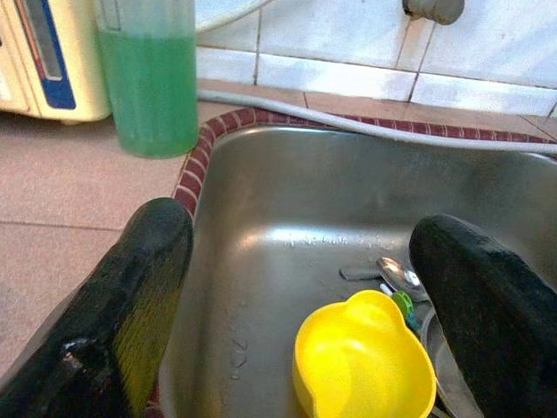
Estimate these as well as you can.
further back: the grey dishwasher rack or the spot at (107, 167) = can't see any grey dishwasher rack
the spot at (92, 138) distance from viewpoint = 0.26 m
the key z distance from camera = key not visible
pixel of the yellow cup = (361, 367)
